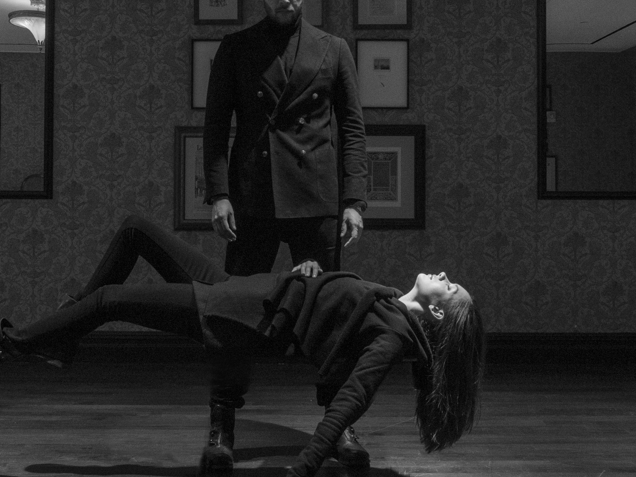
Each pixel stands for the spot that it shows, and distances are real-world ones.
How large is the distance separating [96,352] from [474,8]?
2503mm

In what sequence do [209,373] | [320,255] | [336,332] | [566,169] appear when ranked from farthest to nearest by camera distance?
1. [566,169]
2. [209,373]
3. [320,255]
4. [336,332]

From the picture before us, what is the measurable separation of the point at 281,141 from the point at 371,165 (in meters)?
1.86

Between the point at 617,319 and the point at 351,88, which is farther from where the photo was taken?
the point at 617,319

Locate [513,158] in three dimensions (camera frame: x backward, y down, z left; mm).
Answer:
(-4535, -395, -963)

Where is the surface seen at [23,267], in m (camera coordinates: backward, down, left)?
(-4.47, 0.14, 1.45)

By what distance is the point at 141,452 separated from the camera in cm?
275

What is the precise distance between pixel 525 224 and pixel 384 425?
1752 millimetres

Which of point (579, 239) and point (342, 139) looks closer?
point (342, 139)

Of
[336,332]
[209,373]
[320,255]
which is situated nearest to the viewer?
[336,332]

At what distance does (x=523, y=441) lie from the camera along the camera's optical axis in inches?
115

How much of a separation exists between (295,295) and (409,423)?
109cm

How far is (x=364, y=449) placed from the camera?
8.65ft

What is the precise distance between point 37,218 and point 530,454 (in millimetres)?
2720

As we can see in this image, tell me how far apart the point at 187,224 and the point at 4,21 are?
4197 mm

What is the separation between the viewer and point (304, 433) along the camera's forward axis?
3.04m

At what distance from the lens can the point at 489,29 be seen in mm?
4498

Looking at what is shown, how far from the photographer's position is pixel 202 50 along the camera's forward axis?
14.6ft

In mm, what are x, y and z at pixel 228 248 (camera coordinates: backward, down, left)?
(-2752, 29, 269)

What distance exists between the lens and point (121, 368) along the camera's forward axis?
4.24 meters

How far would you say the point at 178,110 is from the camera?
4463 mm

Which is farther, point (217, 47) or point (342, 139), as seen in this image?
point (217, 47)

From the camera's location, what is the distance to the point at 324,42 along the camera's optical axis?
272cm
